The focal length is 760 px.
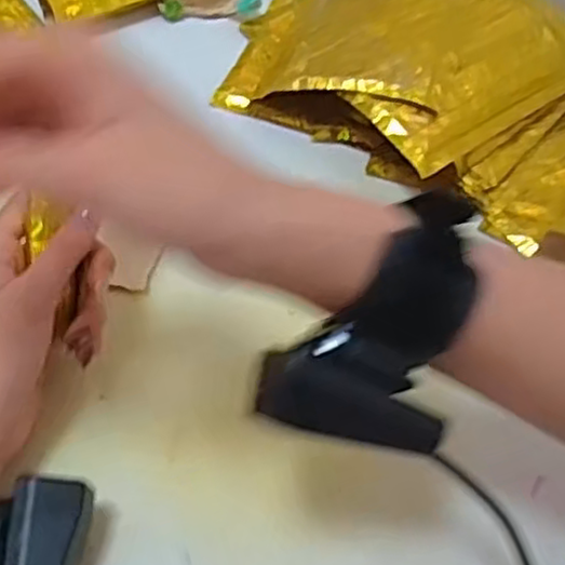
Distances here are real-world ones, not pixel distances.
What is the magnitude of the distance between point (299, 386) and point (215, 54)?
0.346 metres

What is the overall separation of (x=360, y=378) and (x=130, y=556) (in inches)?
6.00

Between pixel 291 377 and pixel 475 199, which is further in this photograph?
pixel 475 199

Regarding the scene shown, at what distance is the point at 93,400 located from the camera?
1.272ft

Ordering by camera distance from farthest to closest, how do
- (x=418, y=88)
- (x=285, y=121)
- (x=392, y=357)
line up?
(x=285, y=121), (x=418, y=88), (x=392, y=357)

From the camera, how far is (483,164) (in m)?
0.478

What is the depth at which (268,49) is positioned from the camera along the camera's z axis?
54.0 centimetres

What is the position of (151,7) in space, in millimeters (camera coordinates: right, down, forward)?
(-96, -202, 559)

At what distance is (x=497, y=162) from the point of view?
18.95 inches

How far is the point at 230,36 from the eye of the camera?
56.1 centimetres

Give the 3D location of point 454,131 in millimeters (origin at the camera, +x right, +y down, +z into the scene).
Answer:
(102, -90, 465)

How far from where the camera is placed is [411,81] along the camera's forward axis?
0.465 metres

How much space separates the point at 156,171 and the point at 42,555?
0.174 metres

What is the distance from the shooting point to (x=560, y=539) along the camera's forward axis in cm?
37.3

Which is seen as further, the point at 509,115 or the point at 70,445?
the point at 509,115

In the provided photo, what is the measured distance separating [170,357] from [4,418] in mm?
92

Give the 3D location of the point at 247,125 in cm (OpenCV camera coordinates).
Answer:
(-2.3, -10.4, 50.9)

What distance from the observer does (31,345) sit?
34.1cm

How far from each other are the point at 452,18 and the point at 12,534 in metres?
0.401

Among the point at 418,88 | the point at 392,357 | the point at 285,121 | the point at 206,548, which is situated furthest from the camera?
the point at 285,121

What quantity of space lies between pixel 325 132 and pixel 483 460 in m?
0.235

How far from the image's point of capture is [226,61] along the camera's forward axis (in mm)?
544

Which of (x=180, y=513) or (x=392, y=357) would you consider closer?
(x=392, y=357)
